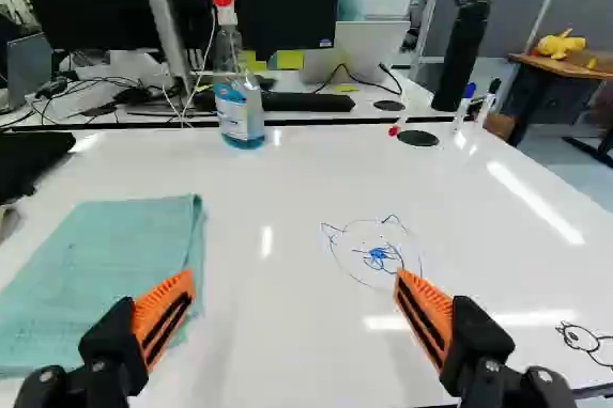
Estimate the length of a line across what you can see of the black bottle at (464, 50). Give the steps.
Actual span ≈ 7.2 cm
Edge pixels: (447, 47), (477, 53)
Apparent span = √((477 - 447)² + (53 - 47)²) = 31 px
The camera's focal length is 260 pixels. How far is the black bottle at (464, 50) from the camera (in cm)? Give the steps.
Depth = focal length × actual span / apparent span = 260 × 7.2 / 31 = 60.4 cm
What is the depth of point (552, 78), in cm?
219.8
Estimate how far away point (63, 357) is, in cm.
20.7
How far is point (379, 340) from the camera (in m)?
0.233
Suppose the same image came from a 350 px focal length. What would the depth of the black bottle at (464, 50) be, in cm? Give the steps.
Depth = focal length × actual span / apparent span = 350 × 7.2 / 31 = 81.3 cm
